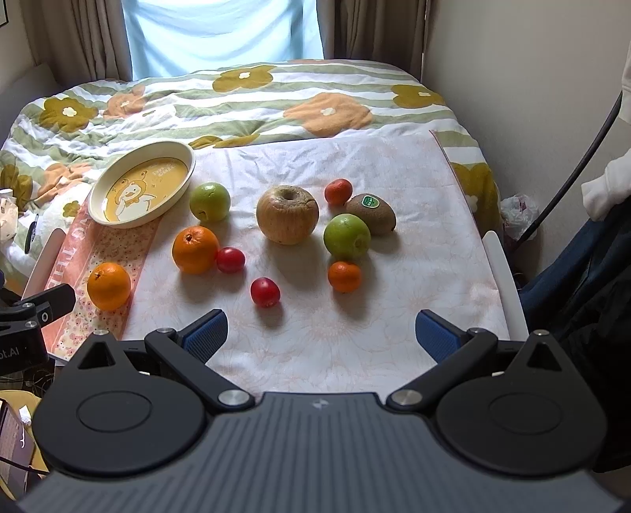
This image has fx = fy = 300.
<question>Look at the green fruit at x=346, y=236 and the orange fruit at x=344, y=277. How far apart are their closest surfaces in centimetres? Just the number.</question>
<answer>1.2</answer>
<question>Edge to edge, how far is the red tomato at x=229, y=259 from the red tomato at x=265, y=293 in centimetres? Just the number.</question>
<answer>3.0</answer>
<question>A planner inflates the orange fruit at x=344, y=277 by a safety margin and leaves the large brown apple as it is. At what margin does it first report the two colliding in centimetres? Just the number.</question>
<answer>4.4</answer>
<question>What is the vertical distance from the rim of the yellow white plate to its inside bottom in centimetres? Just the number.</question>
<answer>2.9</answer>
